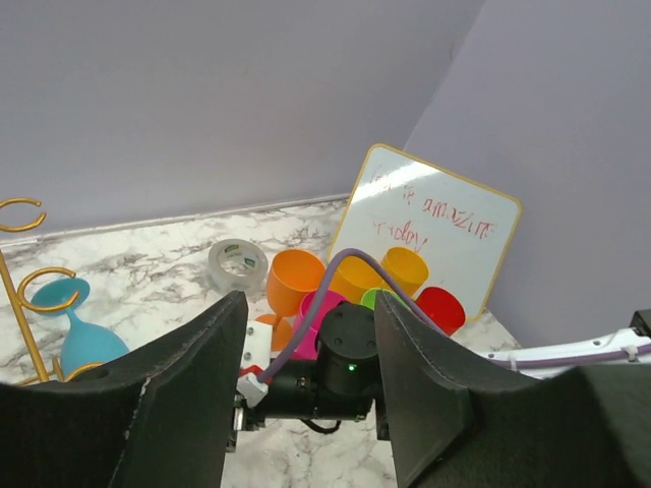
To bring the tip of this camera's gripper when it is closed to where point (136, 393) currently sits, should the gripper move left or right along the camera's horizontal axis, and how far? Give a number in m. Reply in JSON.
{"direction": "left", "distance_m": 0.024}

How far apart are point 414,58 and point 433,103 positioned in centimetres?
17.5

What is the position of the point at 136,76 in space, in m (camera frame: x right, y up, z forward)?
(-0.278, 0.249, 0.571)

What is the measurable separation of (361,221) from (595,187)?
0.461 meters

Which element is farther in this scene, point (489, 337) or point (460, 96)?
point (460, 96)

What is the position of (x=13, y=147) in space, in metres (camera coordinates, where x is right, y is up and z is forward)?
(-0.443, 0.142, 0.553)

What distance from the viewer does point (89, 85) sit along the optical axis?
54.6 centimetres

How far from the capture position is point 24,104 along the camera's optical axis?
1.709 feet

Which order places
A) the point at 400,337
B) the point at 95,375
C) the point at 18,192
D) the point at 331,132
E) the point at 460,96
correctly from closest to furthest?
the point at 95,375 < the point at 400,337 < the point at 18,192 < the point at 331,132 < the point at 460,96

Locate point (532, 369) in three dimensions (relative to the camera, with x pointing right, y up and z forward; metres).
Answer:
(0.185, -0.110, 0.360)

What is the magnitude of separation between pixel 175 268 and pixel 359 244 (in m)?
0.364

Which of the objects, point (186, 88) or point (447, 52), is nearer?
point (186, 88)

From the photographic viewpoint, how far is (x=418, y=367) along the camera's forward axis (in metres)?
0.080

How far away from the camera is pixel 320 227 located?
0.952 metres

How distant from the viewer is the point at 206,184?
2.623 ft

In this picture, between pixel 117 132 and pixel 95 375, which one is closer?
pixel 95 375

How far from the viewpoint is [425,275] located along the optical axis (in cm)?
69.4

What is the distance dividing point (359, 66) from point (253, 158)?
0.279 metres

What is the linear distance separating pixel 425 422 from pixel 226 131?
72.9cm

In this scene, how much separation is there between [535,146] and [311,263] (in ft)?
1.866

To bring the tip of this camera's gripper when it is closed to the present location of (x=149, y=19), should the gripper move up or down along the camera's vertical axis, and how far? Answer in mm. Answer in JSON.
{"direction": "up", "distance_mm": 324}

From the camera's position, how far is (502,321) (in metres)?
0.975

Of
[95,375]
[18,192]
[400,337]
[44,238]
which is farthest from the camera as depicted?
[44,238]

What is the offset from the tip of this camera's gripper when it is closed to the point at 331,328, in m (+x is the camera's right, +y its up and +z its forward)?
(0.009, -0.047, 0.182)

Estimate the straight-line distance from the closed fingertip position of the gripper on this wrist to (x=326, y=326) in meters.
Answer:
0.188

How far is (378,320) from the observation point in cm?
13.6

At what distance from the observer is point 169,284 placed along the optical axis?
69.2 cm
